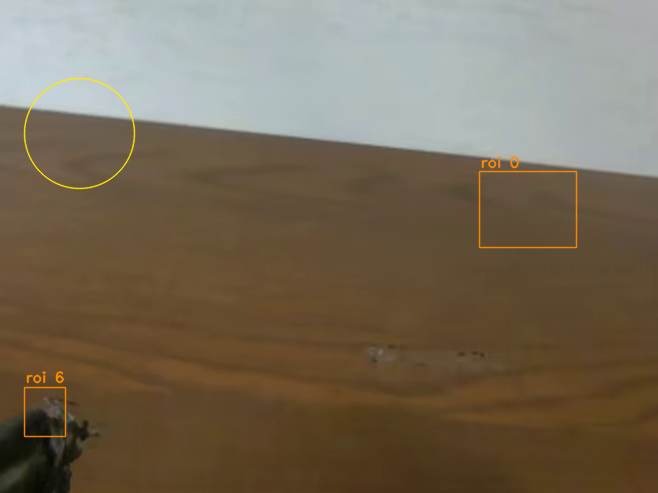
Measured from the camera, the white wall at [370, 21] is 55.7 centimetres away.
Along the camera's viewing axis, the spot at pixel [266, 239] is 45.6 centimetres out.
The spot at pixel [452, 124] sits 60.0 centimetres from the camera.
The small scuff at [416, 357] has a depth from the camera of 36.1 centimetres.
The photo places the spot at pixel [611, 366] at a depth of 36.5 centimetres.
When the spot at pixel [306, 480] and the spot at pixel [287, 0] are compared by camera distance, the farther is the spot at pixel [287, 0].
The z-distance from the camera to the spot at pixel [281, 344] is 36.3 centimetres.
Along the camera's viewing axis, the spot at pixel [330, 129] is 61.1 centimetres out.
